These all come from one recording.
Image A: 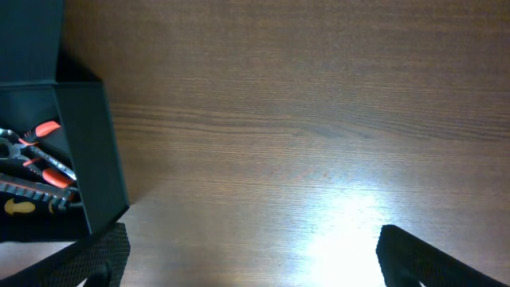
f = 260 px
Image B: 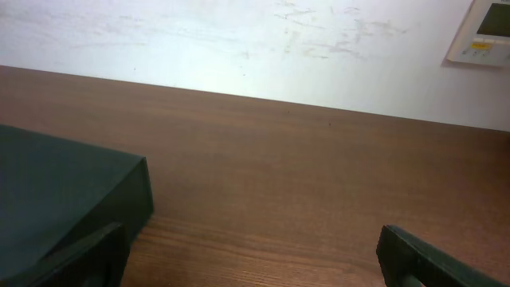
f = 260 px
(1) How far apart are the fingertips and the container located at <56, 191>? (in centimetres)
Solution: about 20.4 centimetres
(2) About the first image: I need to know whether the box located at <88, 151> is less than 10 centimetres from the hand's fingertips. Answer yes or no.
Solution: no
